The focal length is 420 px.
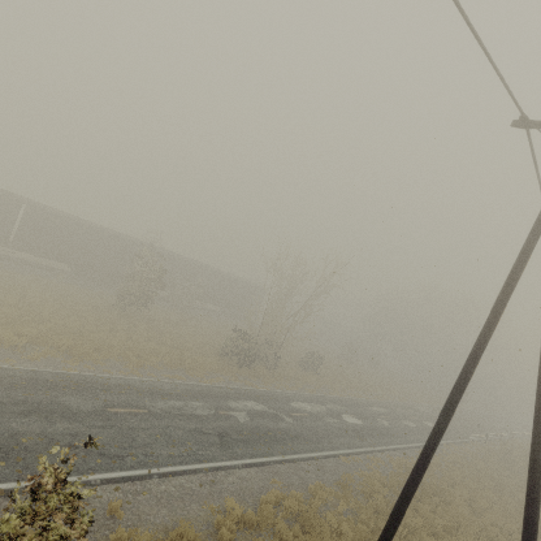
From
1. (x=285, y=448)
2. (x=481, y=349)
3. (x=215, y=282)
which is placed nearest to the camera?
(x=481, y=349)

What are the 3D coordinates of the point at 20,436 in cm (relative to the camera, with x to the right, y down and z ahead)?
(-665, 454, 1158)

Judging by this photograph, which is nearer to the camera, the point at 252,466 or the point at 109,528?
the point at 109,528

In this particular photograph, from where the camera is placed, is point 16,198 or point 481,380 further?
point 481,380

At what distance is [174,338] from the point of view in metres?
30.8

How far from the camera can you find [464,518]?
16298 mm

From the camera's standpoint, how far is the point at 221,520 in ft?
35.2

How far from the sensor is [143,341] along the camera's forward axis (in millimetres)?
25400

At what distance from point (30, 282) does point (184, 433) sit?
20751mm

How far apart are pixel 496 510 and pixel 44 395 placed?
20.5 m

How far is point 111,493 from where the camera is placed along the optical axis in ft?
35.3

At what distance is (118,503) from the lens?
1002cm

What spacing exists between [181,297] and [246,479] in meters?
29.9

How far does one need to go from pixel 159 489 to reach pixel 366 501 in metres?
8.25

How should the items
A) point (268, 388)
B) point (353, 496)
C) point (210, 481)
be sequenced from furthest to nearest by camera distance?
point (268, 388)
point (353, 496)
point (210, 481)

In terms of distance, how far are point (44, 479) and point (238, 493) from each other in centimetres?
859

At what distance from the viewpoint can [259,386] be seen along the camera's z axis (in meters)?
26.3

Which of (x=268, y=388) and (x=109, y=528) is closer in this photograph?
(x=109, y=528)
